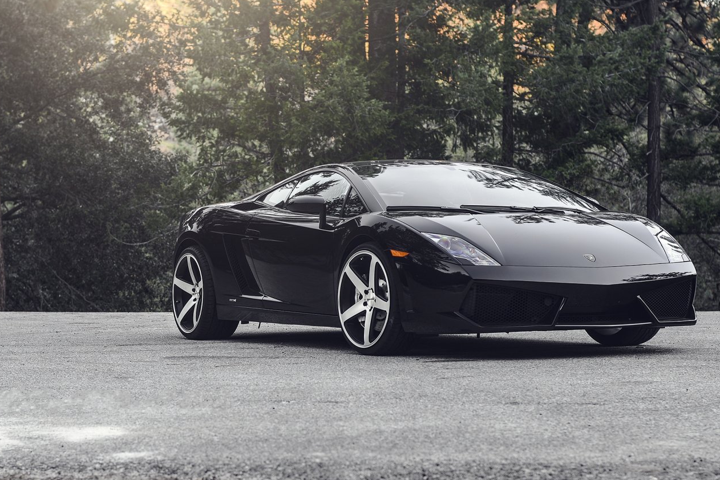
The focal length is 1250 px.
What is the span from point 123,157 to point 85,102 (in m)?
1.80

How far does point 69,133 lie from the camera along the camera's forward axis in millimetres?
31241

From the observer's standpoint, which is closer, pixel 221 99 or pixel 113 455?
pixel 113 455

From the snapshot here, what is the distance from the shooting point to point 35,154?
31.1 m

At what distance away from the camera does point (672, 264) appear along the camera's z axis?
28.0 ft

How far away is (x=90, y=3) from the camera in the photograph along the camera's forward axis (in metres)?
31.2

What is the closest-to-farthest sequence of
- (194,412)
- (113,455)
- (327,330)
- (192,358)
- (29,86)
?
(113,455)
(194,412)
(192,358)
(327,330)
(29,86)

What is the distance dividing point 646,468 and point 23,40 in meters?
27.8

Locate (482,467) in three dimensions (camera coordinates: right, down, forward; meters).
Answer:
(0.44, 0.82, 4.53)

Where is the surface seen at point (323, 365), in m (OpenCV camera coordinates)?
(-0.23, 0.81, 8.06)

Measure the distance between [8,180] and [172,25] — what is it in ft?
19.7

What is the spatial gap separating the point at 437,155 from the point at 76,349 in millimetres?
24473

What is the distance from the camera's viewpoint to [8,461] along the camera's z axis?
4.79m

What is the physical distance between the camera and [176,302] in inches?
425

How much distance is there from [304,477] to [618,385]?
114 inches

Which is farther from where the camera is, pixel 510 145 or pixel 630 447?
pixel 510 145

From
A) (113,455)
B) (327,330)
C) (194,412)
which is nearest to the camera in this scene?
(113,455)

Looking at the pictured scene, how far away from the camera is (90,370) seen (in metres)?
8.07

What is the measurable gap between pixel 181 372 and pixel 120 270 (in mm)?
24831

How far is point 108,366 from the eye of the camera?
8.37 metres

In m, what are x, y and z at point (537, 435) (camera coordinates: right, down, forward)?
(0.73, 0.81, 5.19)

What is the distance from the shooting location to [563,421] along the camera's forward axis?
555 cm

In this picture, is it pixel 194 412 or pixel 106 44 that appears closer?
pixel 194 412
